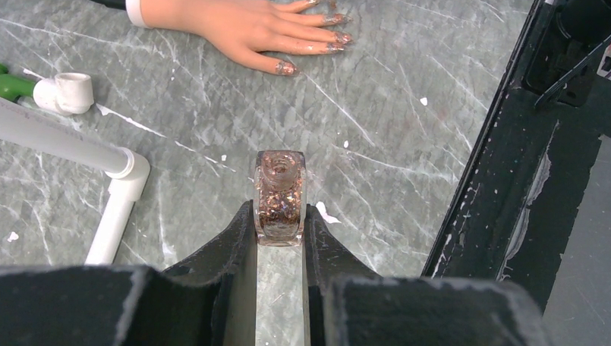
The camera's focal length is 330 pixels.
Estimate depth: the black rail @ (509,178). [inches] 15 in, roughly.
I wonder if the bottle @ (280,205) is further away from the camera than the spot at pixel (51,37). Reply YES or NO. NO.
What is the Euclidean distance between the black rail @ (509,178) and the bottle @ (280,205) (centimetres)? Close to 34 cm.
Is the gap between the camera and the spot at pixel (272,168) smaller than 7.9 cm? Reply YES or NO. NO.
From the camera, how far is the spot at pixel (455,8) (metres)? Maybe 0.41 m.
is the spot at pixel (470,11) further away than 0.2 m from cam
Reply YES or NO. YES.
